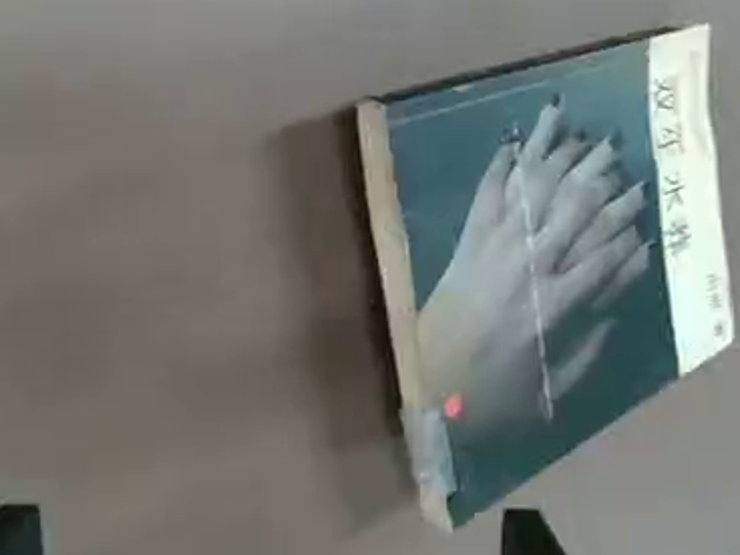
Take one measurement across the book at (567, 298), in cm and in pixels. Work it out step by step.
Real span ≈ 16.4 cm
Endpoints: (529, 62), (590, 437)
Span in pixels = √((590 − 529)² + (437 − 62)²) = 380 px
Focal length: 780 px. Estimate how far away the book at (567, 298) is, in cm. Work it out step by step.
Distance = focal length × real span ÷ span in pixels = 780 × 16.4 ÷ 380 = 33.7 cm
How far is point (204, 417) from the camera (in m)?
0.27
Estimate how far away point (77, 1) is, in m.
0.23
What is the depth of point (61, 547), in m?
0.25
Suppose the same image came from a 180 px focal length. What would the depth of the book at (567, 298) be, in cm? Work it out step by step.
Distance = focal length × real span ÷ span in pixels = 180 × 16.4 ÷ 380 = 7.8 cm
